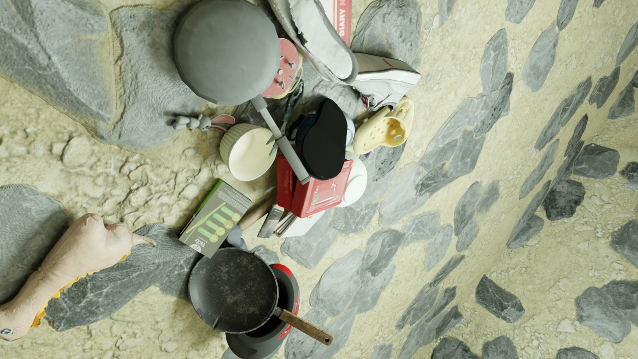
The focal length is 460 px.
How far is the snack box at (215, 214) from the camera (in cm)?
95.1
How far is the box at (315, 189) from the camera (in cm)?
103.9
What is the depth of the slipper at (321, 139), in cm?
97.6
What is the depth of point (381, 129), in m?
1.17
